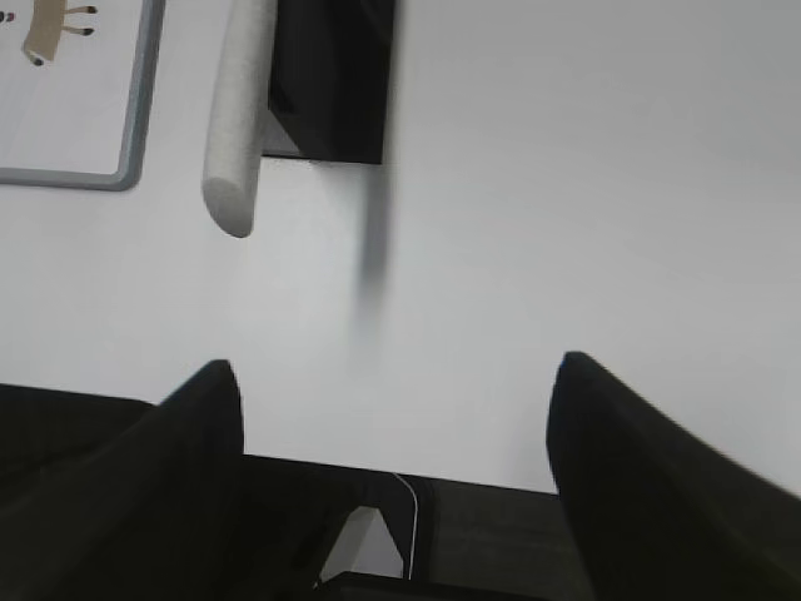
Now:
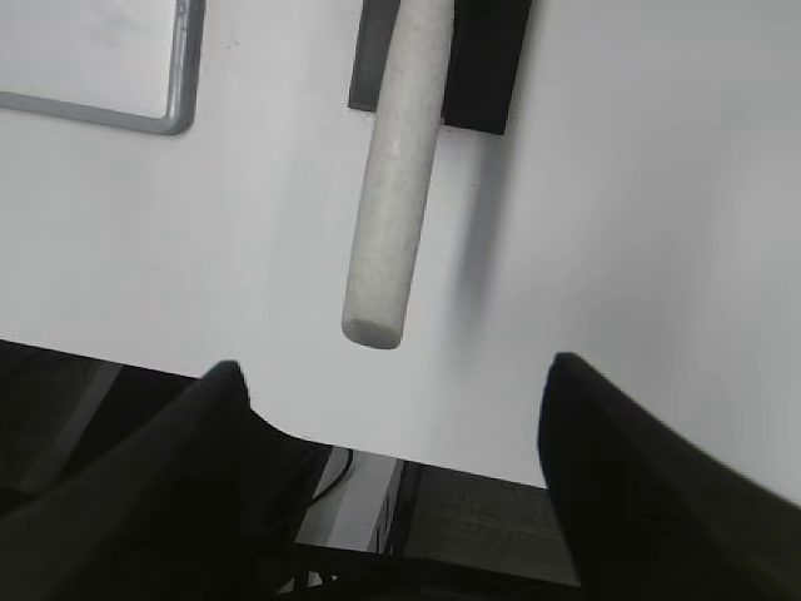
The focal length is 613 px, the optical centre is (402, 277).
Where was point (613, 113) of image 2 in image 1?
[465, 140]
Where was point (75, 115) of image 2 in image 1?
[47, 182]
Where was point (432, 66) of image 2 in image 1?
[259, 15]
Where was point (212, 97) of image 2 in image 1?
[155, 160]
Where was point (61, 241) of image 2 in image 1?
[23, 285]
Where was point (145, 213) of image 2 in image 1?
[95, 255]
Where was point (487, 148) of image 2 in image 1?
[371, 176]
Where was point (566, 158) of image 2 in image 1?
[434, 177]
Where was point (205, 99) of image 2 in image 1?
[150, 162]
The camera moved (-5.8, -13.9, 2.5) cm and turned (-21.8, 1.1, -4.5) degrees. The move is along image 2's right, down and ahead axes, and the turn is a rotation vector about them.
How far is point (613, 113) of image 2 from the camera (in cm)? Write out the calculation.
In image 1: (465, 140)
Lens distortion: small
Without the rotation = (465, 140) rotated by (21.8, -1.1, 4.5) degrees = (486, -135)
Shift in y = -135 - 113 = -248 px
Pixels from centre = -135 - 277 = -412 px
Depth = (focal length · move down - pixels from centre · move ahead) / shift = (613 · (-13.9) - (-412) · 2.5) / (-248) = (-8520.7 - (-1030)) / (-248) = -7490.7 / (-248) = 30.2 cm
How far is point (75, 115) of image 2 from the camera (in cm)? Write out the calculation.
In image 1: (47, 182)
Lens distortion: small
Without the rotation = (47, 182) rotated by (21.8, -1.1, 4.5) degrees = (-7, -124)
Shift in y = -124 - 115 = -239 px
Pixels from centre = -124 - 277 = -401 px
Depth = (focal length · move down - pixels from centre · move ahead) / shift = (613 · (-13.9) - (-401) · 2.5) / (-239) = (-8520.7 - (-1002.5)) / (-239) = -7518.2 / (-239) = 31.5 cm
